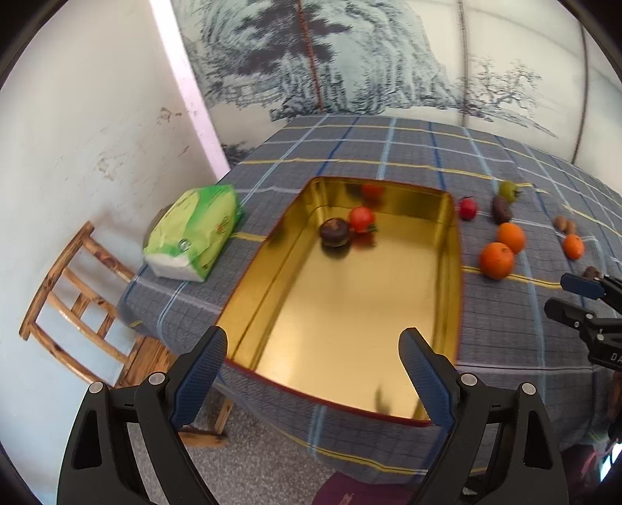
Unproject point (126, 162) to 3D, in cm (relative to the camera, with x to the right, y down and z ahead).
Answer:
(-67.2, -36.6, 61.4)

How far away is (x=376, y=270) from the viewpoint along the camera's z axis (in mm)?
243

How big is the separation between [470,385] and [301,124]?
28.29 inches

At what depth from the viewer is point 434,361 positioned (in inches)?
3.06

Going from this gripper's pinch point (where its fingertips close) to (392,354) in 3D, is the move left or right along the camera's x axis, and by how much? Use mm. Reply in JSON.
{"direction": "right", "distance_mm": 69}

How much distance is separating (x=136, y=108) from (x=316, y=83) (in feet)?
2.197

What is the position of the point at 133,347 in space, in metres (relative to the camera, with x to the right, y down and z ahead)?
(-0.573, 0.271, 0.578)

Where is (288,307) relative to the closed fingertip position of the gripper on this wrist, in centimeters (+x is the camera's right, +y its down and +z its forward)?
(-2.3, 0.8, 10.1)

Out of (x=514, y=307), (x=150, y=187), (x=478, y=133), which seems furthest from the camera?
(x=150, y=187)

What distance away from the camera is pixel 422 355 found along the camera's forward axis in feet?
0.270

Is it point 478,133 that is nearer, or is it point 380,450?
point 380,450

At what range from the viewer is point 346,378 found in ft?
0.586

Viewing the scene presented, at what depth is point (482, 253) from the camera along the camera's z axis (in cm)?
20.6

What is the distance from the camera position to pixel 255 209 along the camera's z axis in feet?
1.148

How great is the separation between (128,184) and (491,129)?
50.87 inches

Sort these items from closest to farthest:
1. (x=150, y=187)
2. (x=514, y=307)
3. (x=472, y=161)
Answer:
(x=514, y=307), (x=472, y=161), (x=150, y=187)

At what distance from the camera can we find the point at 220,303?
0.805 feet

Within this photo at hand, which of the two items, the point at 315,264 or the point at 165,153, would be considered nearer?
the point at 315,264

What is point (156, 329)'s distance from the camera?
24.2cm

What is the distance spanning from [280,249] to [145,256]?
18.0cm

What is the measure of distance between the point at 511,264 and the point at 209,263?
1.119 ft

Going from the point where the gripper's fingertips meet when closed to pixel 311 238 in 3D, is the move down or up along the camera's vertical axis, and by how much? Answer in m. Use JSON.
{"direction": "up", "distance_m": 0.065}

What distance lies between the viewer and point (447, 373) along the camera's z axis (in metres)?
0.070

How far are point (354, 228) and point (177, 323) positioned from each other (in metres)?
0.231

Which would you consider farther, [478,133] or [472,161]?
[478,133]

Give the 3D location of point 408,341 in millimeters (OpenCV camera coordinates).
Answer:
(44, 35, 98)

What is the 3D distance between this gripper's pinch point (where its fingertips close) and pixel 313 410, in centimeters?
9.4
